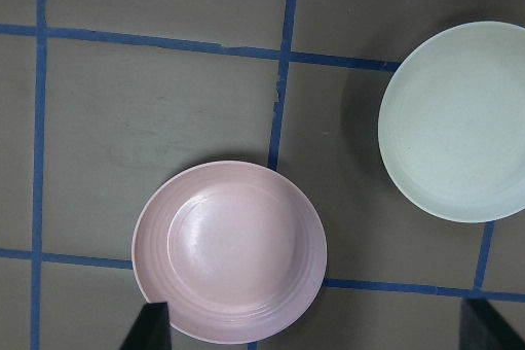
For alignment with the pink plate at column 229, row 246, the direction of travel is left.
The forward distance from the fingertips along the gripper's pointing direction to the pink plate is 349mm.
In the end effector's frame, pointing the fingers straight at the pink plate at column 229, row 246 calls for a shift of 65mm left and 99mm down.
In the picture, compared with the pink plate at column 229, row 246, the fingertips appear lower.
